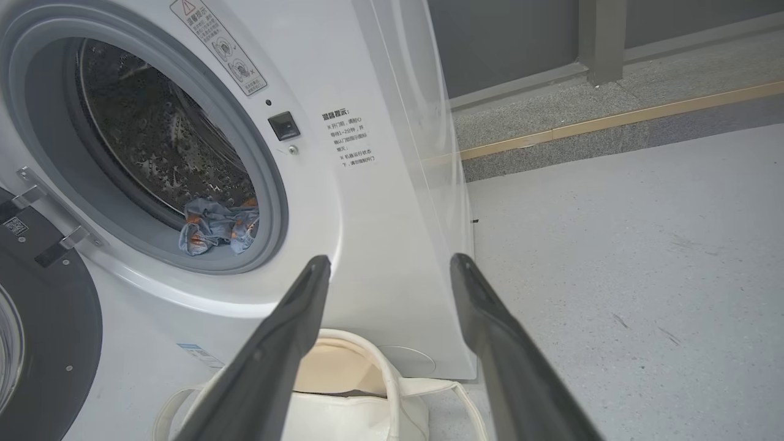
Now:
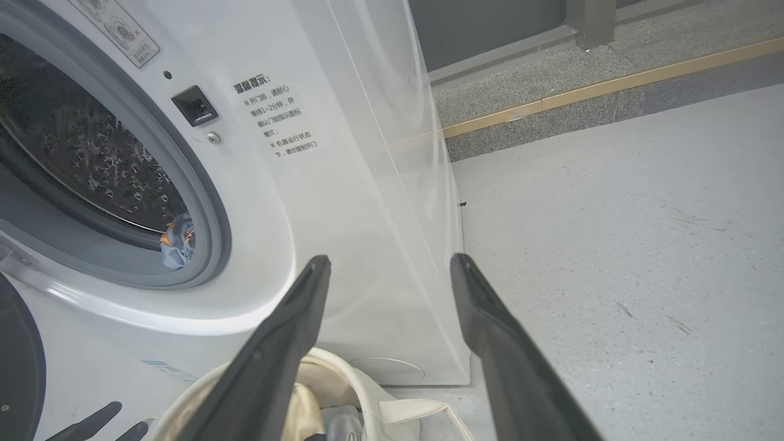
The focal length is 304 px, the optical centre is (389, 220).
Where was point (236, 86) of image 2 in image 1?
[324, 115]
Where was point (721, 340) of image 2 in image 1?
[707, 352]
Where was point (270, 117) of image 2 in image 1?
[344, 137]
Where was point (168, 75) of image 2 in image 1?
[268, 102]
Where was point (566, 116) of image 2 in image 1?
[574, 145]
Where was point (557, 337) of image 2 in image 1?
[557, 343]
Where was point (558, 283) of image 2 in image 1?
[560, 296]
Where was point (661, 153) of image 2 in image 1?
[662, 183]
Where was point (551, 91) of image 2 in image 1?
[561, 121]
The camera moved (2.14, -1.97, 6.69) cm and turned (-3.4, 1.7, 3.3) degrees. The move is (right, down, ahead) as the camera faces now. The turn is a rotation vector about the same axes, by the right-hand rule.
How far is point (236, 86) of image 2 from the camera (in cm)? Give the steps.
Same point in image 1: (324, 115)
Lens distortion: small
Corrected for the turn = (324, 115) rotated by (3.4, -1.7, -3.3) degrees = (306, 98)
Disparity in x = 306 - 236 = 70 px
Pixels from centre = 306 - 389 = -83 px
Depth = (focal length * move right - pixels from centre * move ahead) / disparity = (304 * 2.14 - (-83) * 6.69) / 70 = (650.56 - (-555.27)) / 70 = 1205.83 / 70 = 17.2 cm
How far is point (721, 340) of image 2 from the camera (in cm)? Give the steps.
Same point in image 1: (707, 352)
Lens distortion: too large to triangulate
Estimated depth ~ 40.3 cm
